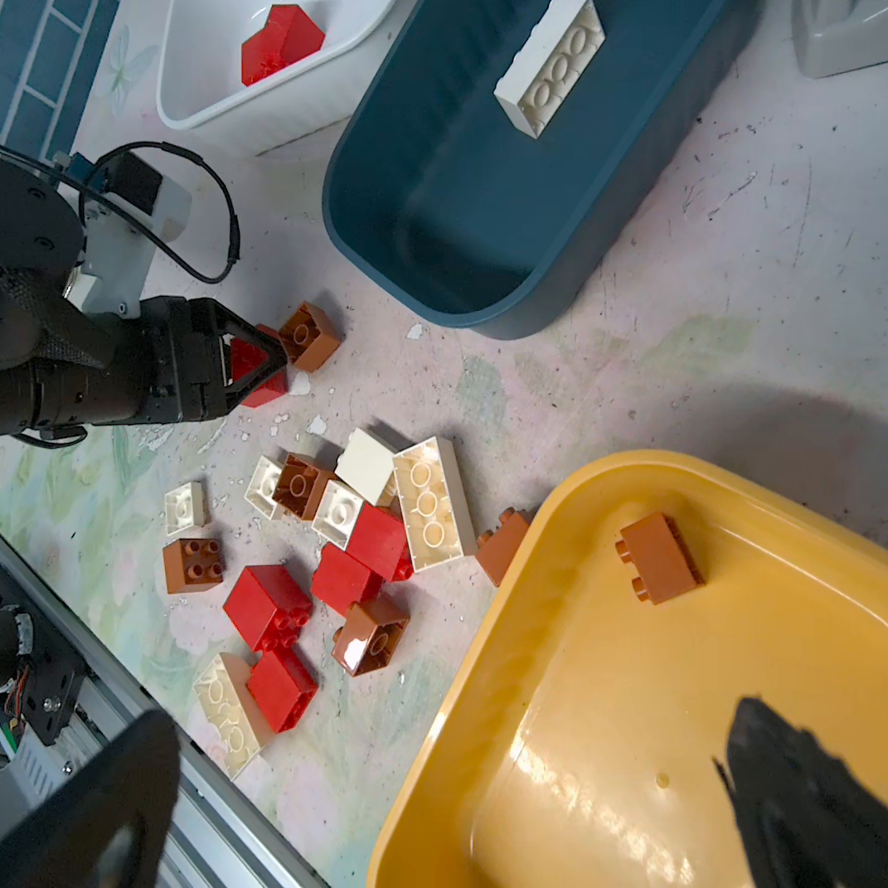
If I put my fingers on the left side of the white lego @ <559, 50>, from the camera's view, are they between the white lego @ <559, 50> and the red lego @ <266, 606>?
Answer: yes
To close the gap between the white lego @ <559, 50> and the red lego @ <266, 606> by moving only the red lego @ <266, 606>, which way should the arm slide it in the image, left or right?
Answer: right
